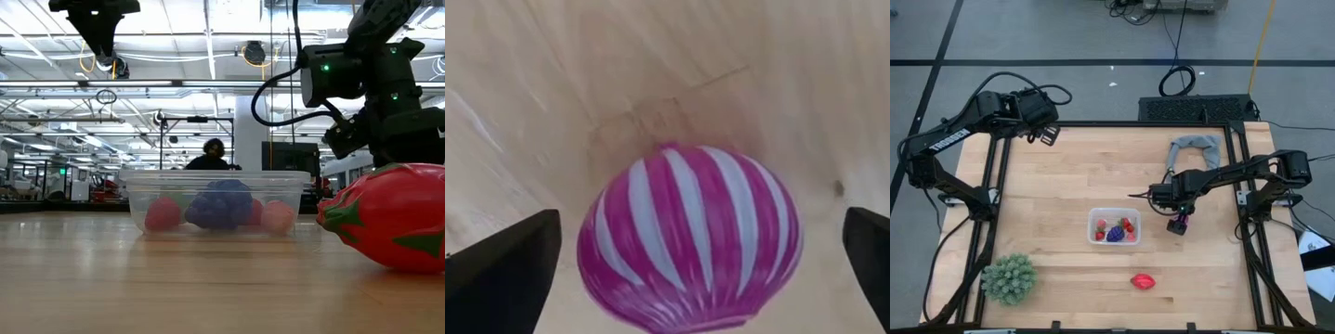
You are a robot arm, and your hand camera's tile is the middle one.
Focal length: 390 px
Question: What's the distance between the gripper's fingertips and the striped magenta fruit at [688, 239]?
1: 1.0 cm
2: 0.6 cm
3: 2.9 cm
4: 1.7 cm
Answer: 3: 2.9 cm

